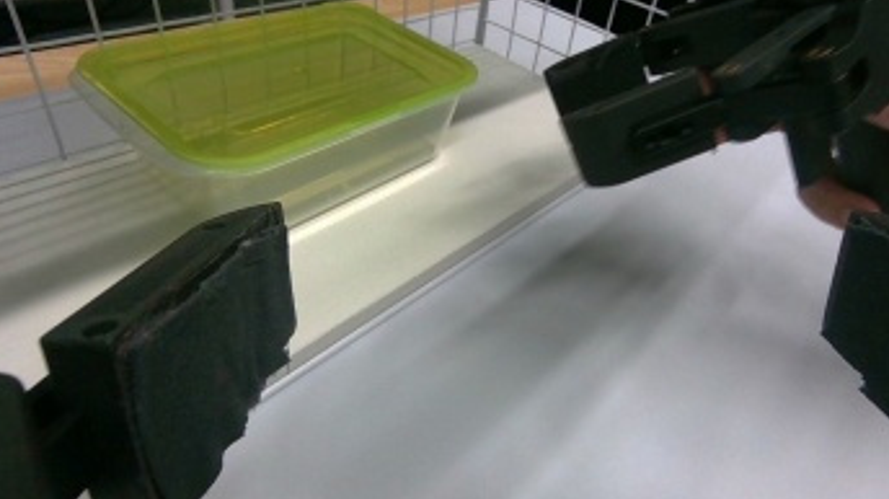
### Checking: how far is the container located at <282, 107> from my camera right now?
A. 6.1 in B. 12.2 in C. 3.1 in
B. 12.2 in

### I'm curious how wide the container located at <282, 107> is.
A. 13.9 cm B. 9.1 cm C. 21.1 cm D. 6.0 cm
A. 13.9 cm

